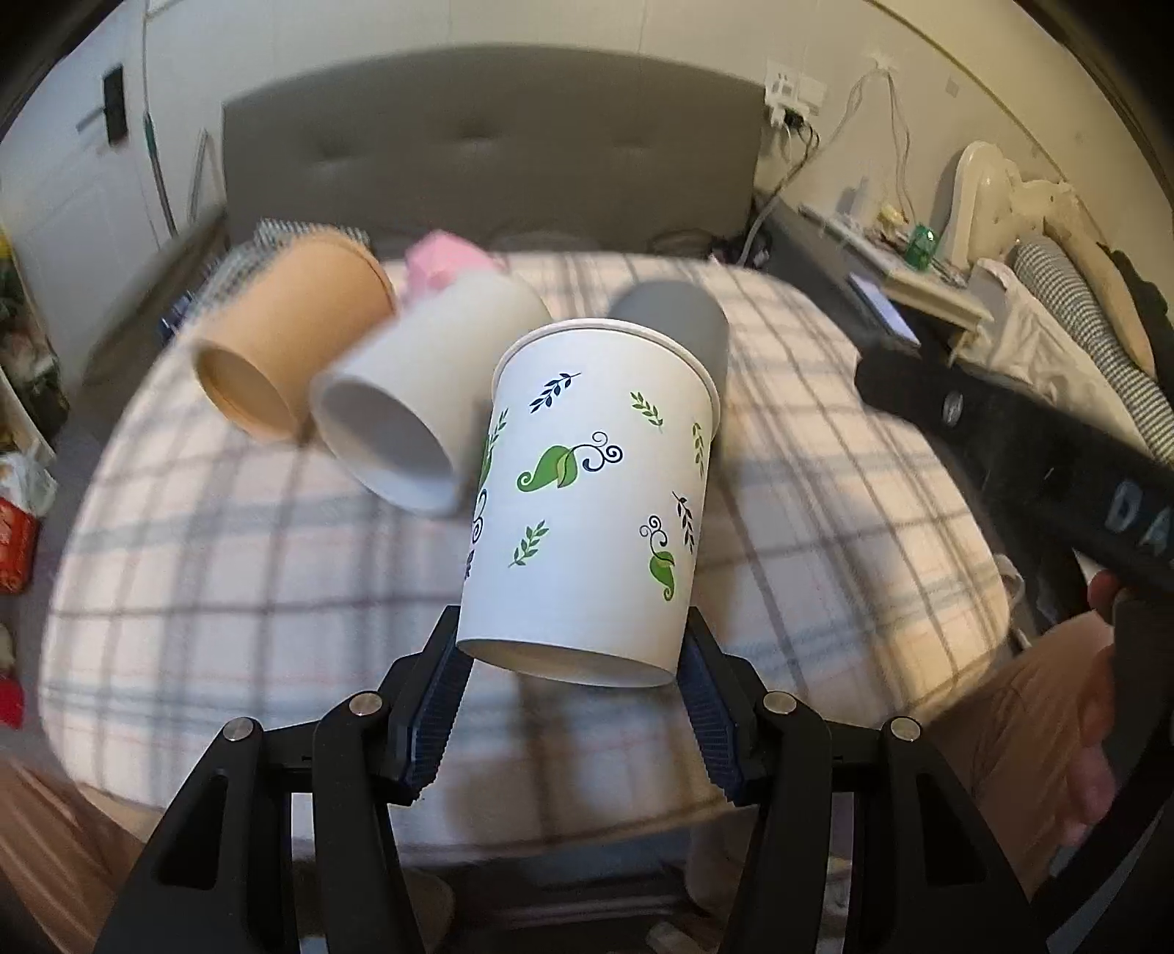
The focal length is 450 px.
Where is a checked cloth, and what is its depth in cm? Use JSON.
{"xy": [230, 577], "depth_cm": 15.5}
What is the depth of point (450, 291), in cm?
17.6
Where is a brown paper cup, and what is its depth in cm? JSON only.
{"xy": [323, 293], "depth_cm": 17.3}
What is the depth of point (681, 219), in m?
0.794
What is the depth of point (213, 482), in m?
0.182
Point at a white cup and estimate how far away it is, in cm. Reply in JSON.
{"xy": [605, 412], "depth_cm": 9.9}
